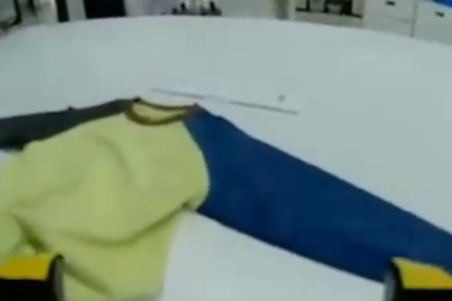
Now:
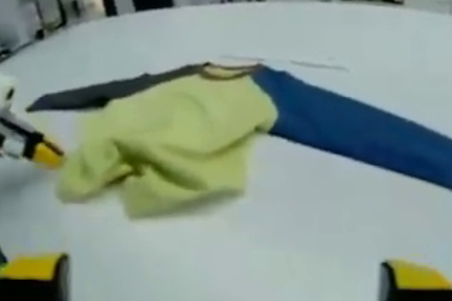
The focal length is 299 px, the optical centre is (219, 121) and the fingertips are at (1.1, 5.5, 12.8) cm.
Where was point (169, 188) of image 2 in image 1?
[74, 287]
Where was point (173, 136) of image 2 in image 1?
[85, 209]
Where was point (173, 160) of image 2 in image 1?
[75, 252]
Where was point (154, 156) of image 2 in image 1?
[53, 245]
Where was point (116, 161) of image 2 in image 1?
[19, 241]
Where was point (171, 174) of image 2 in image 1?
[74, 271]
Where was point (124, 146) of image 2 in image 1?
[25, 225]
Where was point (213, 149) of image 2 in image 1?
[127, 234]
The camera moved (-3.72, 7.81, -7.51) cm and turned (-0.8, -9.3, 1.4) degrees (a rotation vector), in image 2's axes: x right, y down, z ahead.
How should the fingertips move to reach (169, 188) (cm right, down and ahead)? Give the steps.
In image 1: (74, 287)
Lens distortion: too large to triangulate
Depth ~ 31.8 cm
Right of the camera ~ -5.4 cm
Down from the camera ~ 7.3 cm
From the fingertips = (right, down, depth) - fingertips = (-5.4, 7.3, 31.8) - (1.1, 5.5, 12.8) = (-6.5, 1.8, 19.0) cm
Between the fingers? no
